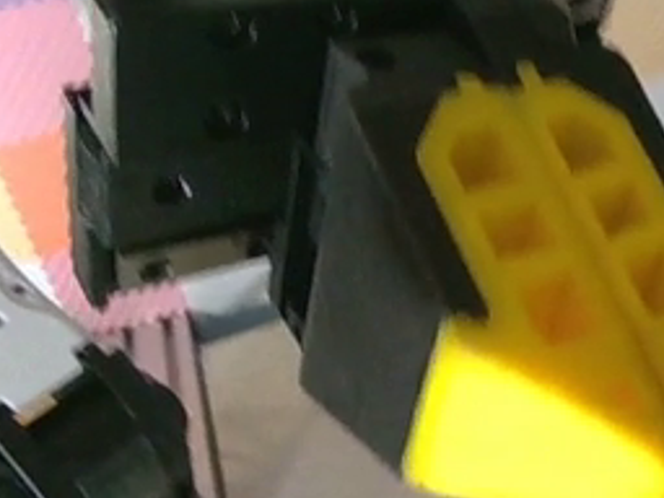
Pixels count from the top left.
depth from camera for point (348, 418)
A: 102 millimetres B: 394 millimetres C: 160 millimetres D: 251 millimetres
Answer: C
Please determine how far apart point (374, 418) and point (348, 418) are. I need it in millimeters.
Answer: 10 millimetres
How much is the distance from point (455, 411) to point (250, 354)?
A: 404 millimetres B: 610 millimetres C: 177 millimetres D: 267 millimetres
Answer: B
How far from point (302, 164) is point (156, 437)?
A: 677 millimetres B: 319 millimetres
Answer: B
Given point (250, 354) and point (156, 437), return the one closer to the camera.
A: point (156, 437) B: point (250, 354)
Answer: A
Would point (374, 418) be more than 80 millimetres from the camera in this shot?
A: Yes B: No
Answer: A
